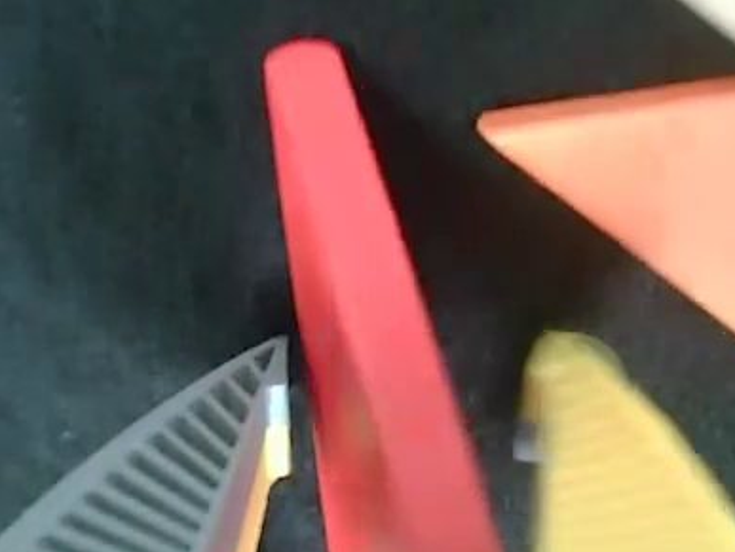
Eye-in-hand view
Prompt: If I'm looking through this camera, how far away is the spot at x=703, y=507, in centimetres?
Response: Close to 9.3 cm.

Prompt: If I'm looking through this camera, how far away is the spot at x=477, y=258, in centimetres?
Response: Close to 11.7 cm.

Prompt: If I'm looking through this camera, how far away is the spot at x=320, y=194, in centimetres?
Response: Close to 9.2 cm.

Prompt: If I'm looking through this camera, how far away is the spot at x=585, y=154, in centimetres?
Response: Close to 10.7 cm.

